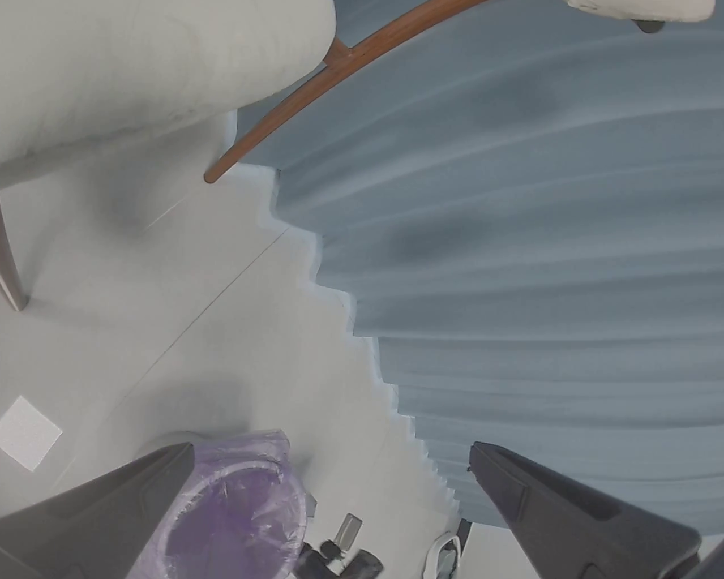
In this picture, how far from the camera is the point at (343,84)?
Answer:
Depth: 0.410 m.
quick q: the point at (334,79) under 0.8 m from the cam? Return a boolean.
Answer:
True
